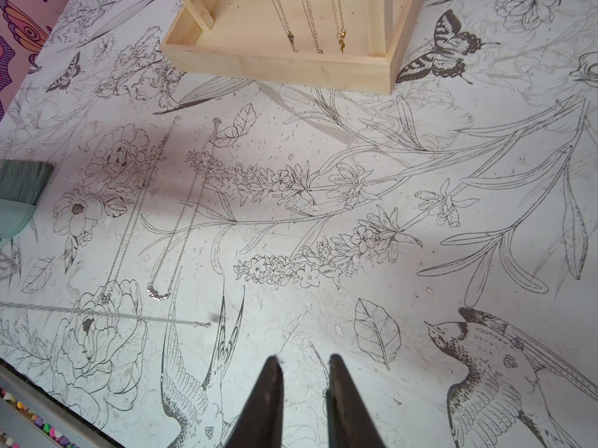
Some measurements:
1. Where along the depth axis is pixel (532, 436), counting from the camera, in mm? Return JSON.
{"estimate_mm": 167}
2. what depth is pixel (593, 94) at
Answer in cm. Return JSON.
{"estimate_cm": 20.8}
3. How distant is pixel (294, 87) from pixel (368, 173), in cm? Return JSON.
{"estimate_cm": 13.8}
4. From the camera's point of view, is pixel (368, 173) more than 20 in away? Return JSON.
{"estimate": false}
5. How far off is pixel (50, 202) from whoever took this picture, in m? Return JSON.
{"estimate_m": 0.390}
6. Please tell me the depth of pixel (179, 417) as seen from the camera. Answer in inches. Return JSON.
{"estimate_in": 9.5}
